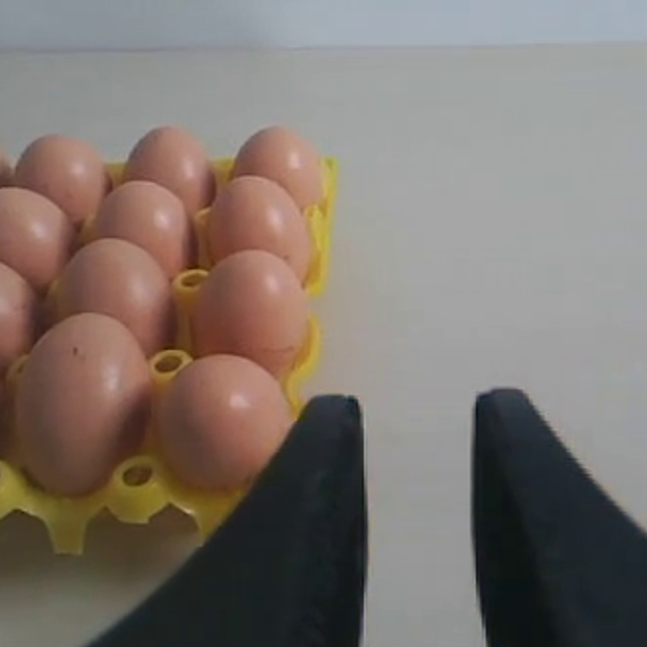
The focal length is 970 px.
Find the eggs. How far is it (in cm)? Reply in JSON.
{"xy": [115, 284], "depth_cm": 34.7}
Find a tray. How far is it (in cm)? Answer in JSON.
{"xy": [54, 516], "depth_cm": 31.1}
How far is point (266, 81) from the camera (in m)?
0.663
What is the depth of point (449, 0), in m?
0.687
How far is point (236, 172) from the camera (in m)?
0.437
